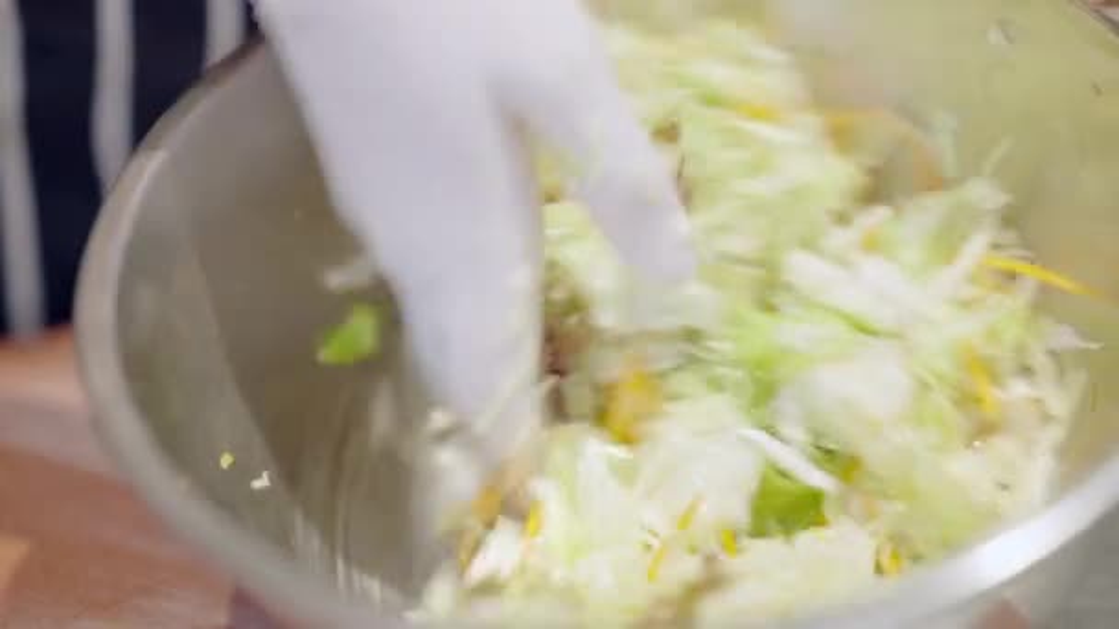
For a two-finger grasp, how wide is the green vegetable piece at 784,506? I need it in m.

0.019 metres.

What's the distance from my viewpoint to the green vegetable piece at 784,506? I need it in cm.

72.1 centimetres.

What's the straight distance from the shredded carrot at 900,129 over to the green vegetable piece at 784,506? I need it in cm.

14.6 centimetres.

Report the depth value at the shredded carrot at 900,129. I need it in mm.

781 millimetres.

